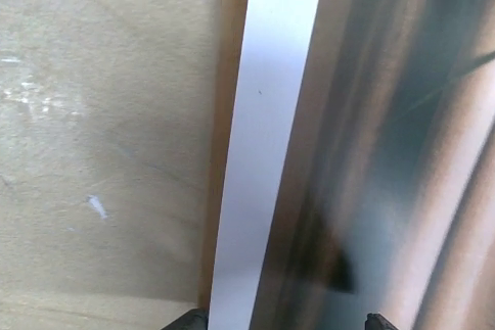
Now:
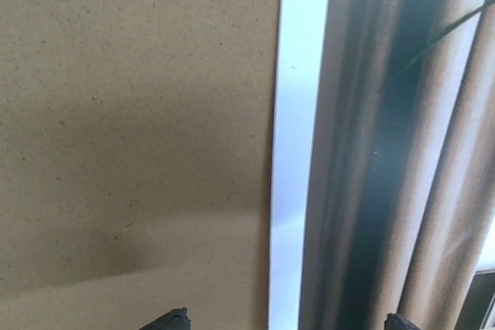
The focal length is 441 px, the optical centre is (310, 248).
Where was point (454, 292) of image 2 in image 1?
out of view
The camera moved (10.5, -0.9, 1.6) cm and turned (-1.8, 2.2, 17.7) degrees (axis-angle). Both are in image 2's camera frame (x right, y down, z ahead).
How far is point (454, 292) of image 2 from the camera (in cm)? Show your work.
Match in image 1: out of view, so can't triangulate
Depth: about 26.2 cm
